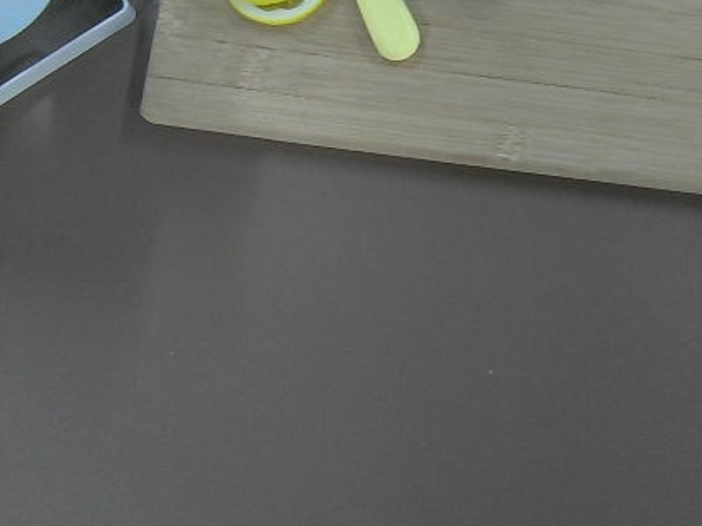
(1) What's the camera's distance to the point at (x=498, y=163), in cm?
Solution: Roughly 38.6 centimetres.
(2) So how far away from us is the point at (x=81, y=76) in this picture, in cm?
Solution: The point at (x=81, y=76) sits about 40.7 centimetres away.
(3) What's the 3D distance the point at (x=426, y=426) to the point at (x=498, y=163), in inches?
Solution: 5.3 inches
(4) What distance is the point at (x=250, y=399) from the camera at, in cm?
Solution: It's about 39.2 centimetres away.
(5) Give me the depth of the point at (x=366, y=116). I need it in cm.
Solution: It's 38.8 centimetres away.
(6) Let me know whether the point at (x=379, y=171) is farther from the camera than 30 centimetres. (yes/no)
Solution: yes
